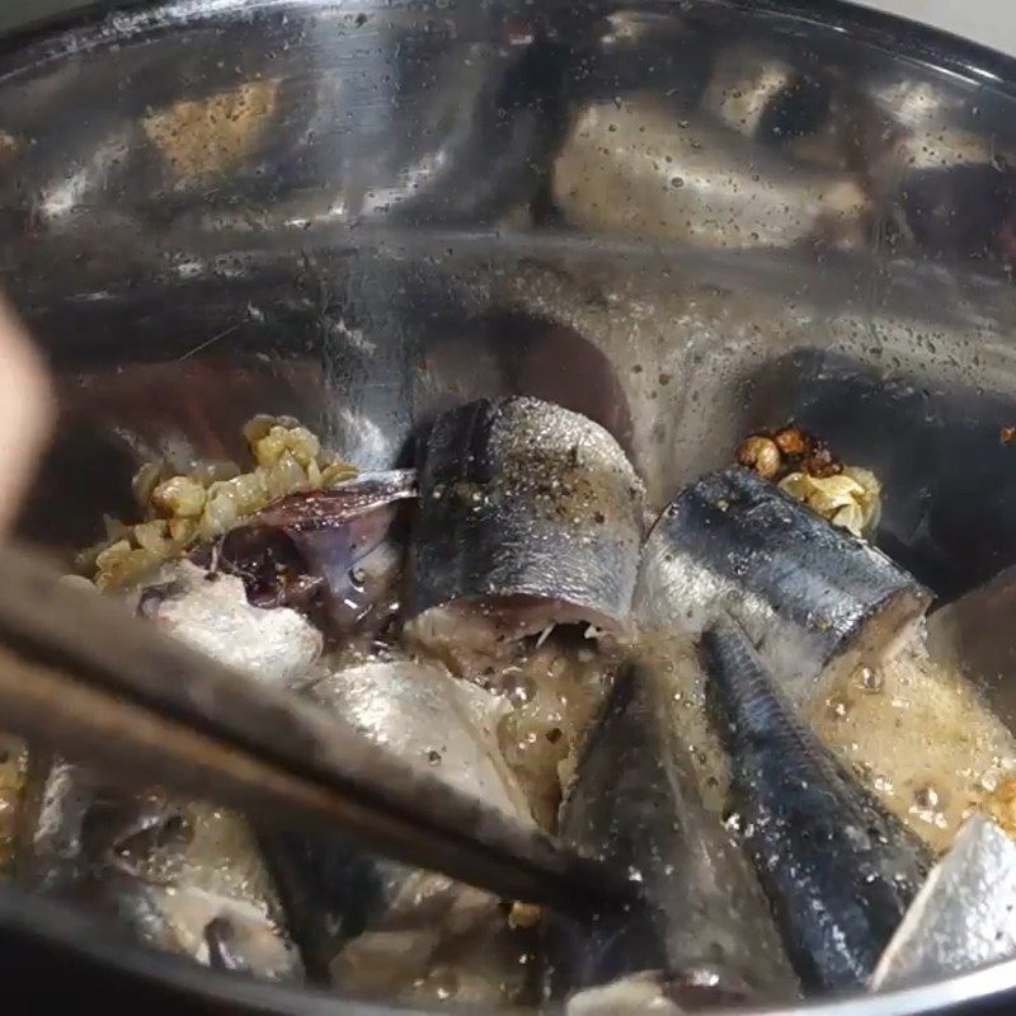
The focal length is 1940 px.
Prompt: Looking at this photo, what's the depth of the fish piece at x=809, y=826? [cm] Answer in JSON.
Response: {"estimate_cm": 38.8}

